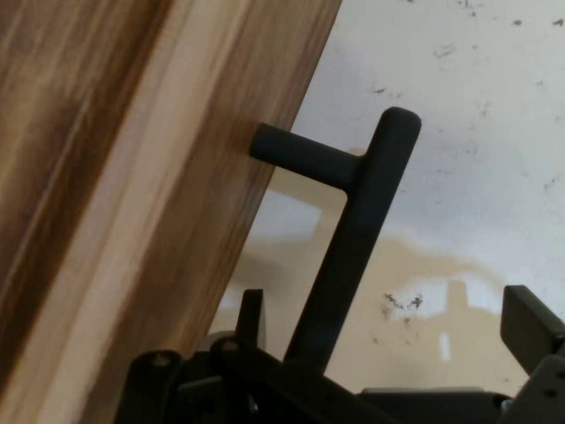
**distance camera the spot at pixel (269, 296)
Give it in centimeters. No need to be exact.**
Approx. 26 centimeters

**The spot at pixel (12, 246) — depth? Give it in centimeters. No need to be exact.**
Approx. 13 centimeters

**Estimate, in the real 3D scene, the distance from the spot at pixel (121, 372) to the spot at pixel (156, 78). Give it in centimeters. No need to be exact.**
Approx. 9 centimeters

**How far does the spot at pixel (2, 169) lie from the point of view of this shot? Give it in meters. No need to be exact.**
Approx. 0.13 meters

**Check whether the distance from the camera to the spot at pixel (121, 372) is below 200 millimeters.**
Yes

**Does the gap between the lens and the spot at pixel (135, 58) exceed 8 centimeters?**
Yes

